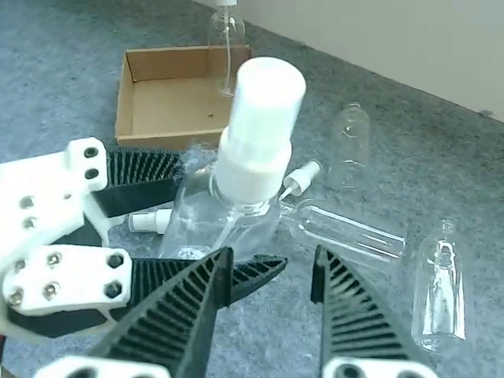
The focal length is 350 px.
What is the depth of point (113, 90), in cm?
43.5
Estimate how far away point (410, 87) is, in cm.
46.9
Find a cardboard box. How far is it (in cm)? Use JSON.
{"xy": [172, 108], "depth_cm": 42.0}
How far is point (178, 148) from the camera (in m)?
0.353
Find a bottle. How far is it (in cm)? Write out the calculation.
Pixel: (226, 29)
Opposite edges: (209, 48), (244, 48)
Size in the image = 244 - 209 = 35 px
Real size ≈ 4.0 cm
Distance from the camera = focal length * real size / size in the image = 350 * 4.0 / 35 = 40.0 cm
